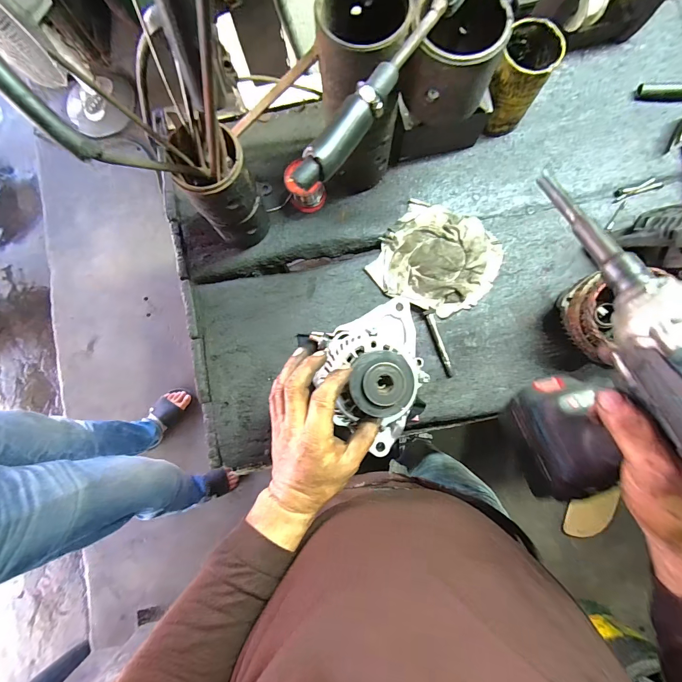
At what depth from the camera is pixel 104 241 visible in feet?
4.384

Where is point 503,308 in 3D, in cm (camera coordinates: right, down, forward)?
(23.7, -4.8, 51.5)

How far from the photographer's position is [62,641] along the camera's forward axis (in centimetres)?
127.9

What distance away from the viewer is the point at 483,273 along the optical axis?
1.680 feet

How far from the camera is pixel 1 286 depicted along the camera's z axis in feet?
4.894

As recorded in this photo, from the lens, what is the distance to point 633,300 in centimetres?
22.6

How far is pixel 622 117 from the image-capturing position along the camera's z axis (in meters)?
0.512

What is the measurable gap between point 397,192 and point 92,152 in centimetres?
38.3

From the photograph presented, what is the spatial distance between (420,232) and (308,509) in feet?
1.297

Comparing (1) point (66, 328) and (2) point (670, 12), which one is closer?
(2) point (670, 12)

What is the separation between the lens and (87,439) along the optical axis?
87.0cm

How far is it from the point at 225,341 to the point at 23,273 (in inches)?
62.52

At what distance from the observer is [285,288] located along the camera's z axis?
0.534m

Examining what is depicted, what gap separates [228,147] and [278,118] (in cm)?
23.3

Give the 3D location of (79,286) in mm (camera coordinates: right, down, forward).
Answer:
(-967, -202, 1302)

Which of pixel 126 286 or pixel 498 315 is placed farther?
pixel 126 286

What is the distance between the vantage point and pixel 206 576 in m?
0.328

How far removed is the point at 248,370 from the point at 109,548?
1118mm

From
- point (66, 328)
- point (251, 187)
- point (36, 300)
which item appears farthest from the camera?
point (36, 300)

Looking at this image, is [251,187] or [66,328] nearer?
[251,187]

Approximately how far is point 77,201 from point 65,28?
0.585m

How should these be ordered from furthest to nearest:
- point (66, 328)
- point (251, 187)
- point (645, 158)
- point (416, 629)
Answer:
point (66, 328) > point (645, 158) > point (251, 187) > point (416, 629)

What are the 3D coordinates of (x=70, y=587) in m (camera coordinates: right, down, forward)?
(-1.023, 0.930, 1.331)
